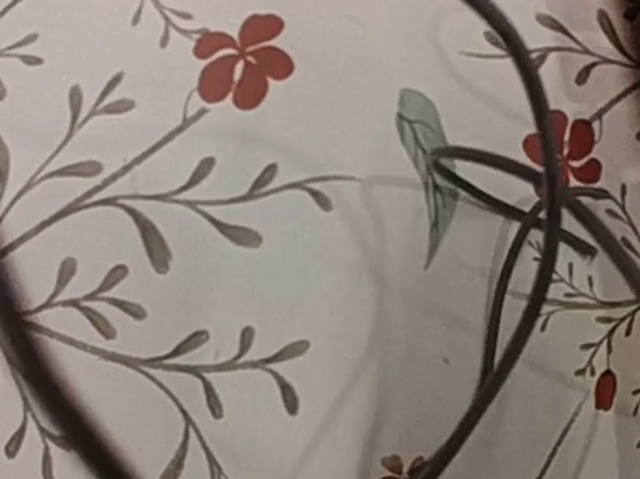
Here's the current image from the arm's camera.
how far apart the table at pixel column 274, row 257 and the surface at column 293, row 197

1.1 cm

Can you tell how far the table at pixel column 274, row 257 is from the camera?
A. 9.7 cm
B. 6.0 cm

A.

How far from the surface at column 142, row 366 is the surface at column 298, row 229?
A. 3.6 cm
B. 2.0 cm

A.

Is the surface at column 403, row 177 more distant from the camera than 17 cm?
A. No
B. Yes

A.

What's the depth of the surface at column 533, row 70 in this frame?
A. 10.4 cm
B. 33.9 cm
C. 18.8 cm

A.

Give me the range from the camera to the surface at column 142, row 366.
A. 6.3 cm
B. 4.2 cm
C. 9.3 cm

C.

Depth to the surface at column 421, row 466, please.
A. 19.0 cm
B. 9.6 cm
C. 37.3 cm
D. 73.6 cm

B.

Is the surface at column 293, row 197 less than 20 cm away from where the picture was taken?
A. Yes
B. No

A.

